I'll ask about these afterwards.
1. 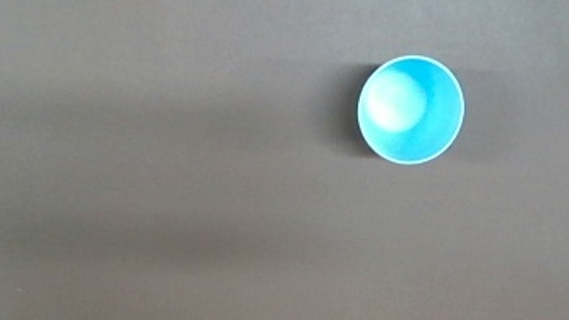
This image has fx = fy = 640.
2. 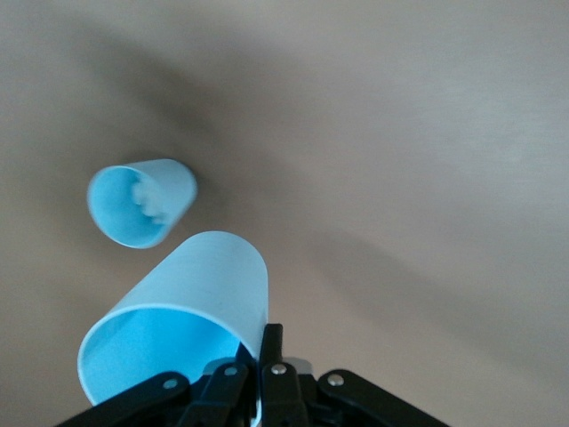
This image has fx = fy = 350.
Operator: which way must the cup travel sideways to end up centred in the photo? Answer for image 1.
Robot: left
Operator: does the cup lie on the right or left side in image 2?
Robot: left
